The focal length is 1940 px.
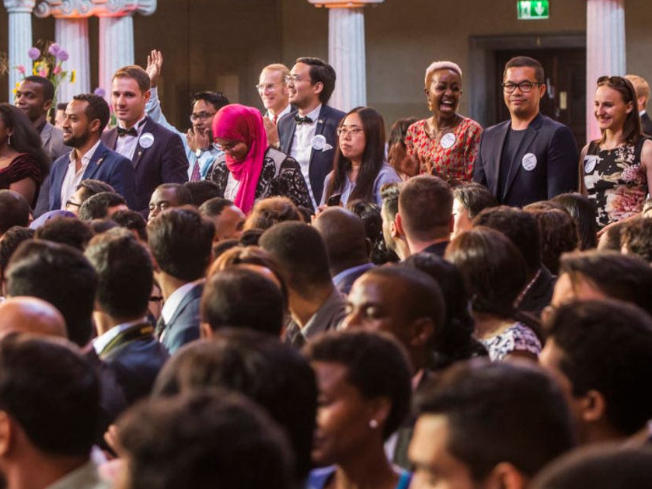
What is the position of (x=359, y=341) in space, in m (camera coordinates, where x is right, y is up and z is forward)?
(0.06, -0.18, 3.58)

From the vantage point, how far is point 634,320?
3.63 meters

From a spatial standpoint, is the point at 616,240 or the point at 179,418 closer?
the point at 179,418

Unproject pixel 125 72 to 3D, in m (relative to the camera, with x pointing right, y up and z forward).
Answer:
(-0.97, 0.83, 9.39)

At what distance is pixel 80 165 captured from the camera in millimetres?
9015

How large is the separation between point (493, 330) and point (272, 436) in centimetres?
263

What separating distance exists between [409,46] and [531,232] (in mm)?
12965

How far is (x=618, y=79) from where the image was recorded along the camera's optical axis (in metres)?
8.47

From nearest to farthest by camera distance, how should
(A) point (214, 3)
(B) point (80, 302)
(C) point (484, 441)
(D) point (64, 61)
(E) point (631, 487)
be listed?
(E) point (631, 487)
(C) point (484, 441)
(B) point (80, 302)
(D) point (64, 61)
(A) point (214, 3)

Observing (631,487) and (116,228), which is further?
(116,228)

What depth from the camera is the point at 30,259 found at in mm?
4911

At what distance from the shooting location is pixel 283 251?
5.37 metres

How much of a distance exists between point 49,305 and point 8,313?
0.75 feet

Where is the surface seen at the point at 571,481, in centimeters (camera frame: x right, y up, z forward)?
(28, -27, 223)

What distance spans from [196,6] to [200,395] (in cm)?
1724

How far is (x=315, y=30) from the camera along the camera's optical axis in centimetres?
1893

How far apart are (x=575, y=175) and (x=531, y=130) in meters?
0.28

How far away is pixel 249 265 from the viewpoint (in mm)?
5042

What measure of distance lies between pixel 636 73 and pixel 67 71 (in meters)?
5.63

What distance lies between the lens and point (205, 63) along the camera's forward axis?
19.5 m

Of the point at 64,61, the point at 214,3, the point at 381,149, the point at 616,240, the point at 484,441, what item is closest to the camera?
the point at 484,441

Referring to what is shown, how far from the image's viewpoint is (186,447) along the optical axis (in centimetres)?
240

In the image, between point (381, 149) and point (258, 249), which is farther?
point (381, 149)
